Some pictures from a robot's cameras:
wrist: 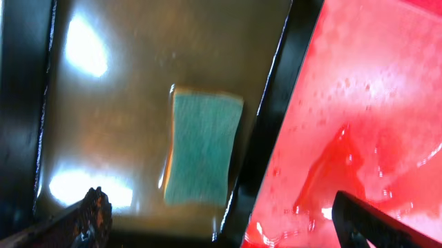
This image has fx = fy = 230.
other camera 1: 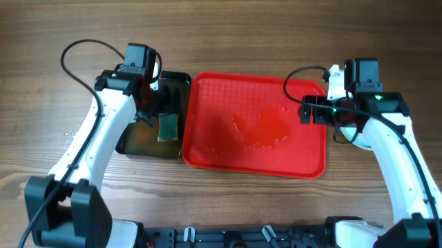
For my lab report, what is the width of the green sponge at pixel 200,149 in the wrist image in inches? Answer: 1.9 inches
